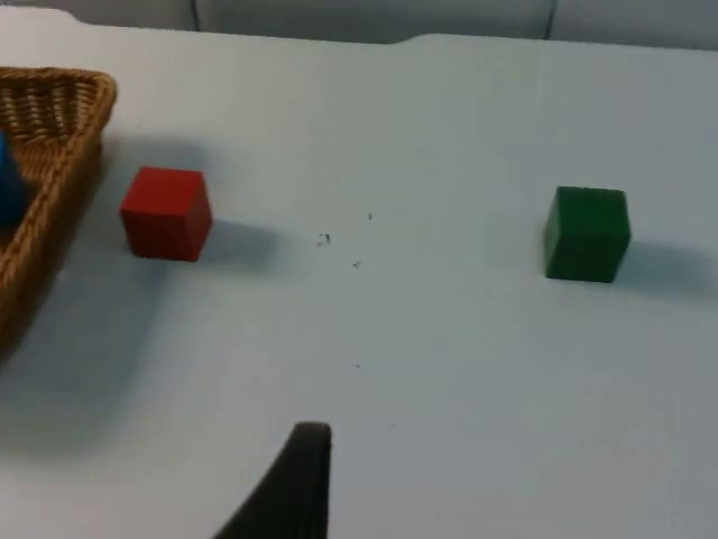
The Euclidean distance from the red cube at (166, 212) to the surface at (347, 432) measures 20.6 cm.
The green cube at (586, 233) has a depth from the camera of 47.7 cm.
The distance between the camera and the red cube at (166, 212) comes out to 49.5 cm.
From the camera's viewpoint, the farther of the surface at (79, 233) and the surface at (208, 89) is the surface at (208, 89).
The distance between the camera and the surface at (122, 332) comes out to 48.7 cm.
